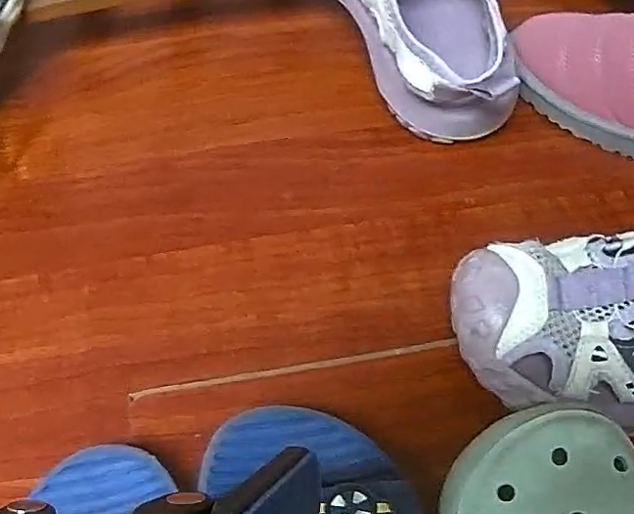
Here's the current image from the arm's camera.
1. Distance of the spot at pixel (458, 493) from the lens?
~25 centimetres
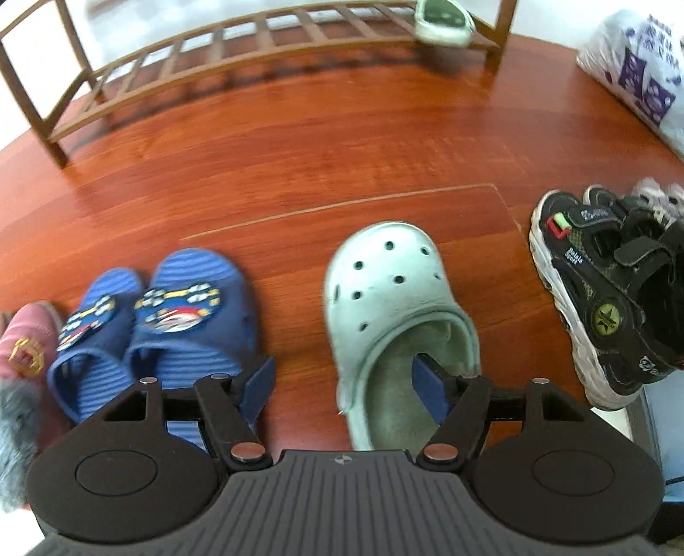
2. Distance of the spot at pixel (566, 100) from the lens?
~39 centimetres
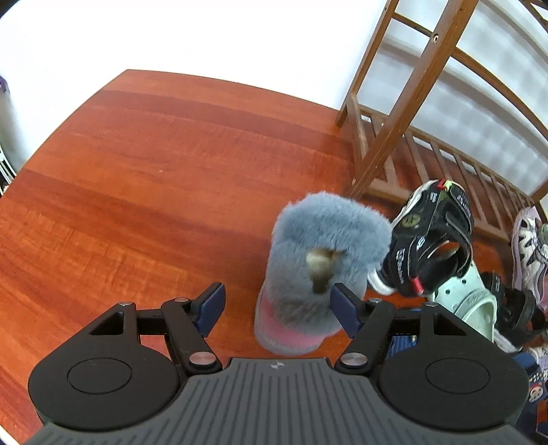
3. Distance of the spot at pixel (476, 278) from the lens?
~25 centimetres
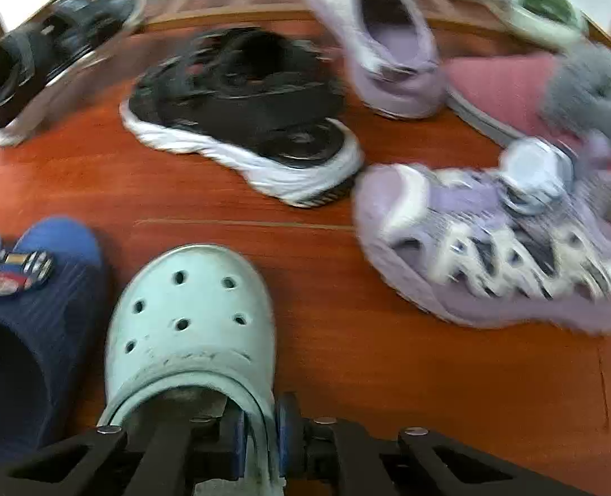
4. Distance of the spot at pixel (201, 68) from the lens?
~22 centimetres
